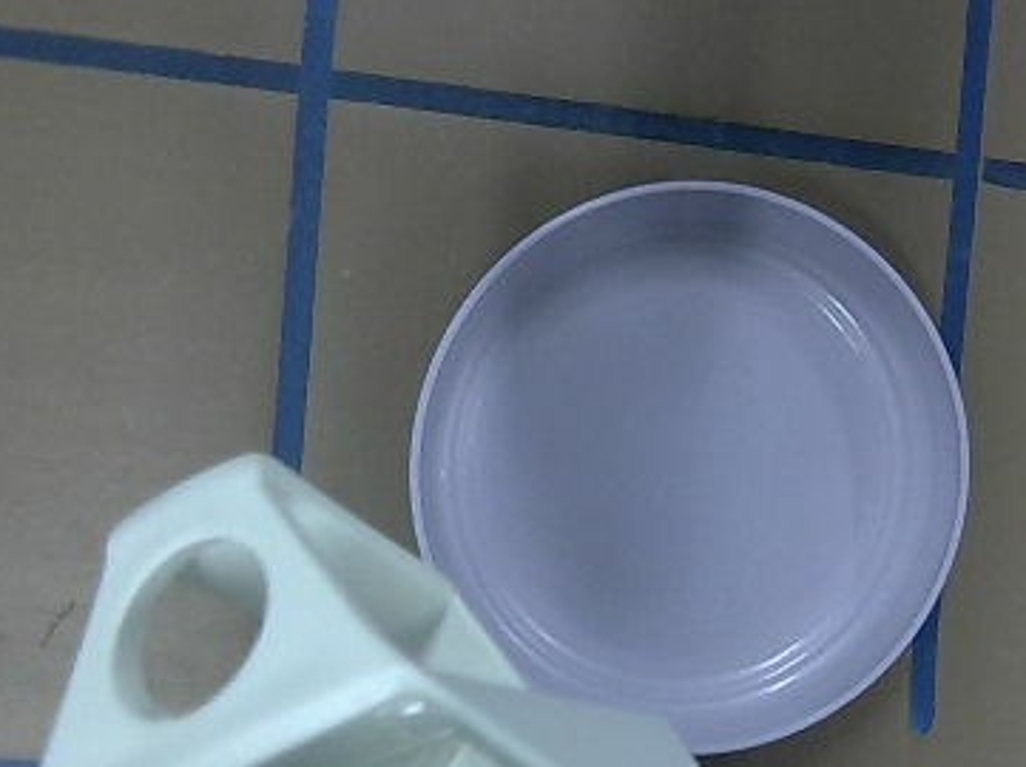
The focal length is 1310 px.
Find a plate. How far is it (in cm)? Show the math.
Position in the image: (689, 458)
Edges: (436, 352), (950, 558)
Size in the image = sqrt((950 - 436)**2 + (558 - 352)**2) = 554 px
True size ~ 19.8 cm
Distance = focal length * true size / size in the image = 1310 * 19.8 / 554 = 46.8 cm
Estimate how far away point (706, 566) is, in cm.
47.8
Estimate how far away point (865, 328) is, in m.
0.481
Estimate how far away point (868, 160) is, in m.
0.490
